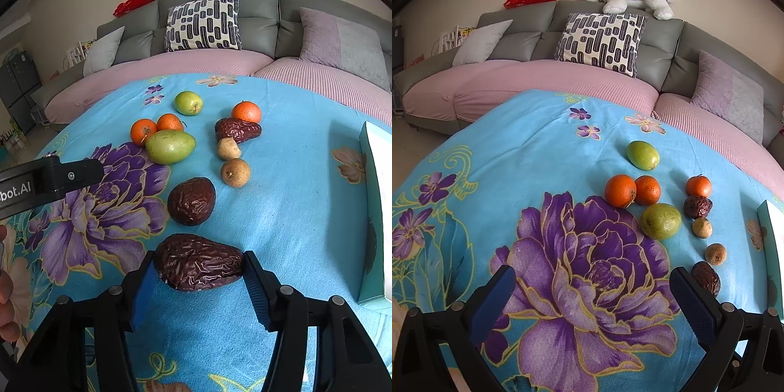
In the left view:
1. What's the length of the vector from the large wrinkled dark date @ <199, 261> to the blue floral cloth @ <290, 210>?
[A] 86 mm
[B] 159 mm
A
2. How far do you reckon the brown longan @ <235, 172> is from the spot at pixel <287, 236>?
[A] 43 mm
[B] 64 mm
B
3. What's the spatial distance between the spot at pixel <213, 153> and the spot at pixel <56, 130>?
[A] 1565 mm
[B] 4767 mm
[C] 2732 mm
A
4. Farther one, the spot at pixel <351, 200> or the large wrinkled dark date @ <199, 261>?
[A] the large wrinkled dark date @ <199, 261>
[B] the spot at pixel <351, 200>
B
